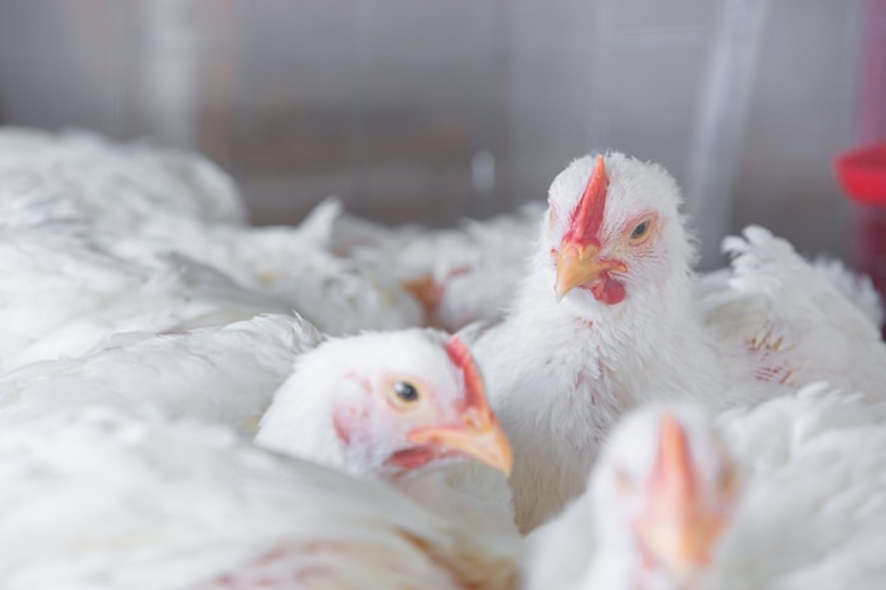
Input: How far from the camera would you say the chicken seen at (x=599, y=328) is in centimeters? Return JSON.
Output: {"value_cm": 67.8}
